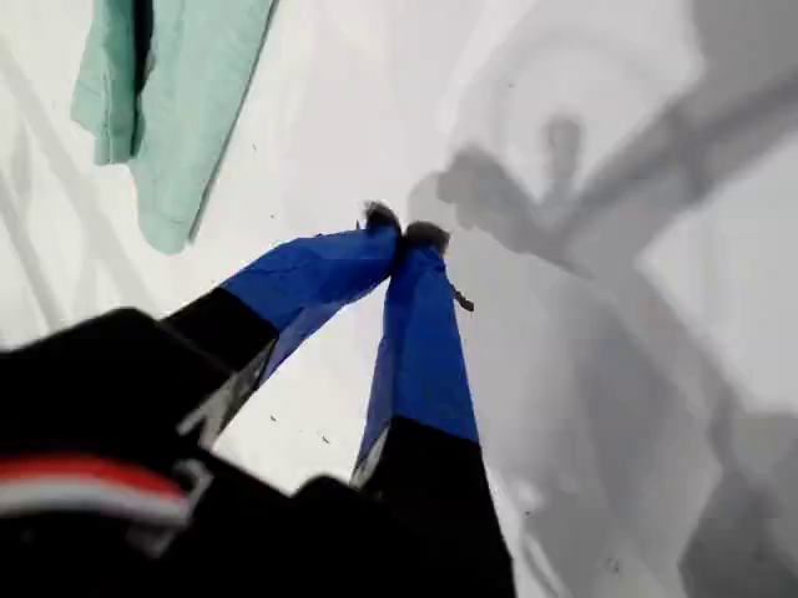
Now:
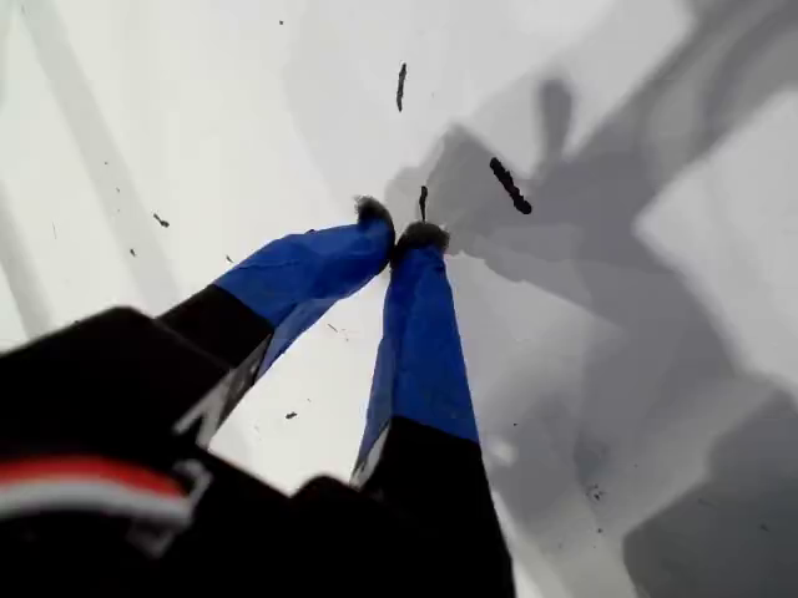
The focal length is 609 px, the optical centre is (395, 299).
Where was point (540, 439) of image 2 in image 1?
[547, 519]
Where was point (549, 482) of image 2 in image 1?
[568, 565]
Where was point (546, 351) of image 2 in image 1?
[525, 428]
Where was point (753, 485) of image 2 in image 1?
[731, 510]
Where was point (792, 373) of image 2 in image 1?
[713, 387]
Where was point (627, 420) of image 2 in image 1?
[609, 476]
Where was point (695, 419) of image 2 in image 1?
[659, 457]
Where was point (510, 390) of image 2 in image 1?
[509, 476]
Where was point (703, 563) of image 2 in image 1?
out of view
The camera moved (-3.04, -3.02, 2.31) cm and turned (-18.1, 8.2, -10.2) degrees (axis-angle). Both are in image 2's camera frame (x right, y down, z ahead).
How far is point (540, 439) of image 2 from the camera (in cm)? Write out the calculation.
In image 1: (547, 519)
Lens distortion: small
Corrected for the turn = (547, 519) rotated by (18.1, -8.2, 10.2) degrees = (429, 330)
Shift in x = 429 - 540 = -111 px
Pixels from centre = 429 - 395 = 34 px
Depth = (focal length * move right - pixels from centre * move ahead) / shift = (609 * (-3.04) - 34 * 2.31) / (-111) = (-1851.36 - 78.54) / (-111) = -1929.9 / (-111) = 17.4 cm
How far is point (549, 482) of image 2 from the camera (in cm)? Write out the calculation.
In image 1: (568, 565)
Lens distortion: small
Corrected for the turn = (568, 565) rotated by (18.1, -8.2, 10.2) degrees = (438, 370)
Shift in y = 370 - 482 = -112 px
Pixels from centre = 370 - 299 = 71 px
Depth = (focal length * move down - pixels from centre * move ahead) / shift = (609 * (-3.02) - 71 * 2.31) / (-112) = (-1839.18 - 164.01) / (-112) = -2003.19 / (-112) = 17.9 cm
